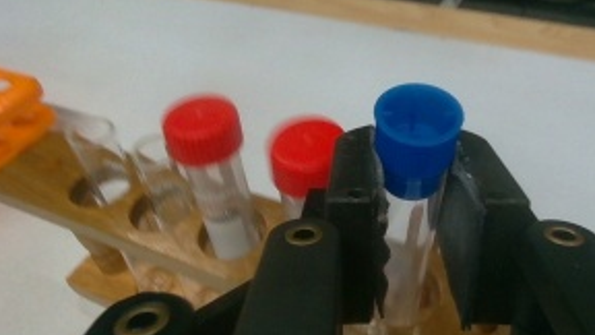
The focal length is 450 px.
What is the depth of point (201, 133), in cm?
11.8
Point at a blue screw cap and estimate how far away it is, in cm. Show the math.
Location: (418, 137)
Edges: (414, 200), (421, 84)
Span in the image = √((421 - 414)² + (200 - 84)²) = 116 px
Real span ≈ 2.2 cm
Depth = focal length · real span / span in the image = 450 · 2.2 / 116 = 8.5 cm
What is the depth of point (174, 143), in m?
0.12
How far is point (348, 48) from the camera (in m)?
0.40
